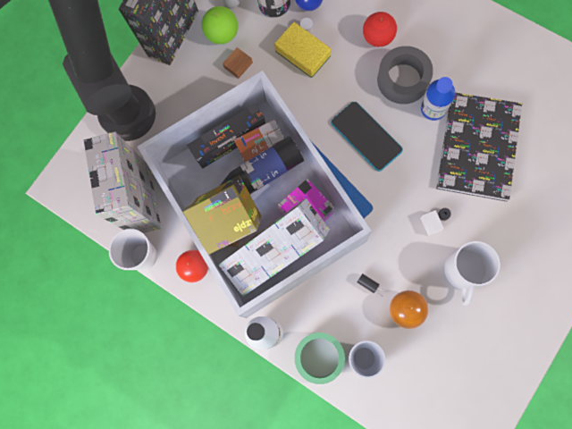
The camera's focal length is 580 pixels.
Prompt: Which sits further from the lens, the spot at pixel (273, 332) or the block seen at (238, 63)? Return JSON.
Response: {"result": "block seen at (238, 63)"}

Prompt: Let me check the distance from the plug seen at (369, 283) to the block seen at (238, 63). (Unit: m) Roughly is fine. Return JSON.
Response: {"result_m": 0.6}

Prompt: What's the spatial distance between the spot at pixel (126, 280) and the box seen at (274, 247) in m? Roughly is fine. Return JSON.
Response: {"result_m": 0.9}

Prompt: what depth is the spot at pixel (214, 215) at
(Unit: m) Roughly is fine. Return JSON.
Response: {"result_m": 1.0}

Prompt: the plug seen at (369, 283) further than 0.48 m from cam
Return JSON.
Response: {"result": true}

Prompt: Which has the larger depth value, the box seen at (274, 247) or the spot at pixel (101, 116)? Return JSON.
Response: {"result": "spot at pixel (101, 116)"}

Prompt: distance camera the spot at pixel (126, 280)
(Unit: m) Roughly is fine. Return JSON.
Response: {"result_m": 1.9}

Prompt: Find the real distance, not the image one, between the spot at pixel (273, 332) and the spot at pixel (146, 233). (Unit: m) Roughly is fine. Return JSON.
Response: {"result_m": 0.4}

